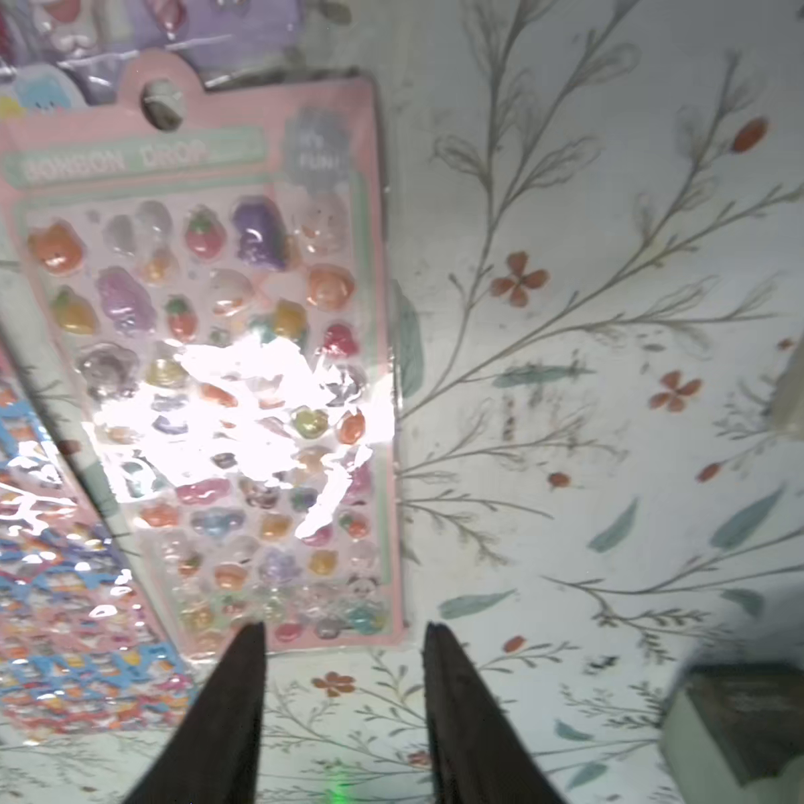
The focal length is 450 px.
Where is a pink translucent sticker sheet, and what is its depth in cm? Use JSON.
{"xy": [198, 238], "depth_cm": 11.6}
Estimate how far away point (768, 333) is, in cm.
12.8
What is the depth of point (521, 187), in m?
0.110
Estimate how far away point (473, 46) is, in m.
0.097
